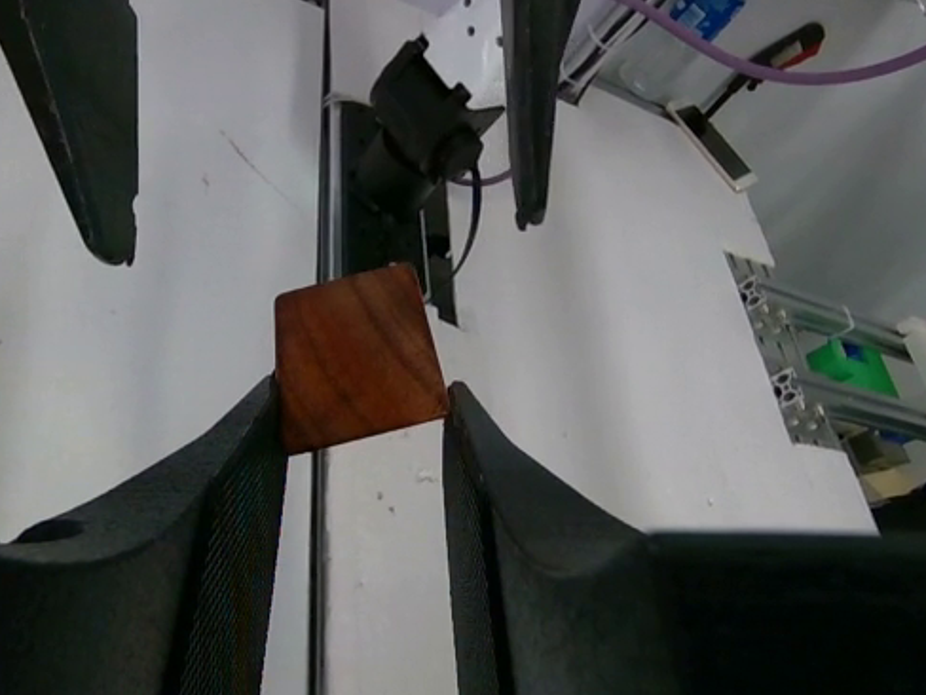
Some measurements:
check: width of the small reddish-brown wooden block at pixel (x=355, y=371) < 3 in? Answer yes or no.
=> Yes
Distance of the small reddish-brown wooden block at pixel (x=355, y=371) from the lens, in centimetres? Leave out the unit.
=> 13.3
